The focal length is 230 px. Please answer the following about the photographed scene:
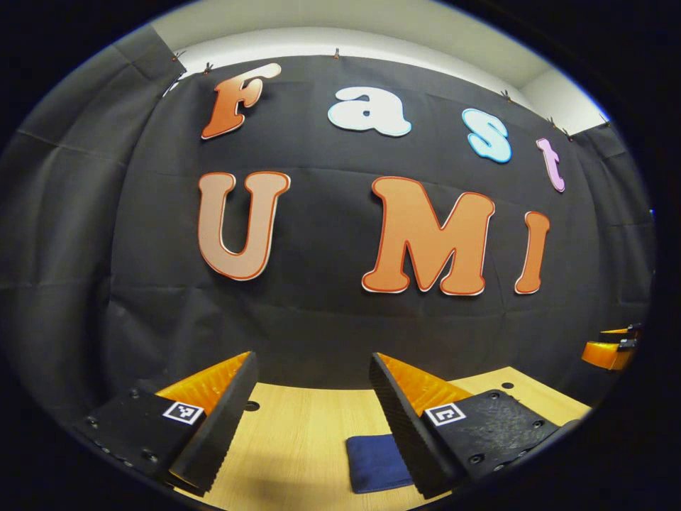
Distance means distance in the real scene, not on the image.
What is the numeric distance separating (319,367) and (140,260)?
0.668 m

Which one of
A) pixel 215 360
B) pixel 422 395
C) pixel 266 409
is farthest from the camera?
pixel 215 360

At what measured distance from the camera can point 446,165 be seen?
1.850ft

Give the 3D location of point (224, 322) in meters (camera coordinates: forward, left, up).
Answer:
(0.584, 0.340, -0.228)

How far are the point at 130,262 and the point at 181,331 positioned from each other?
0.298 m

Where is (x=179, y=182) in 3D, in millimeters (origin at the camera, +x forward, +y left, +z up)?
(544, 491, 268)

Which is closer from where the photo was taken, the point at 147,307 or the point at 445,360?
the point at 147,307

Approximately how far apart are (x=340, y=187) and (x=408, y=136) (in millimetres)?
292

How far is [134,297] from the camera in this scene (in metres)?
0.478

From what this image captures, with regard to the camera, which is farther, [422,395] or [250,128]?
[250,128]

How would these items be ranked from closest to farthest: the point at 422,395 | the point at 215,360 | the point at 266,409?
the point at 422,395, the point at 266,409, the point at 215,360

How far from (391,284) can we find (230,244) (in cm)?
43.6

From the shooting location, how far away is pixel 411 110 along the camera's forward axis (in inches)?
22.54

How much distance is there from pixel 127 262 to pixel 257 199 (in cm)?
48.3

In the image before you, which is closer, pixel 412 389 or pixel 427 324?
pixel 412 389

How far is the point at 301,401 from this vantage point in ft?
1.754

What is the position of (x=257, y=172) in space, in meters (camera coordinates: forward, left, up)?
(0.552, 0.219, 0.261)

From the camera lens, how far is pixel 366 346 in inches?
23.55

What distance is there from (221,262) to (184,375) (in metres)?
0.481

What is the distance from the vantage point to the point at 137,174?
0.470 metres

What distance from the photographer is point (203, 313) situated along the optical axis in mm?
566

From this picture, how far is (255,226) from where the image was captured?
21.31 inches

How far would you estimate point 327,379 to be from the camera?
60.7 centimetres
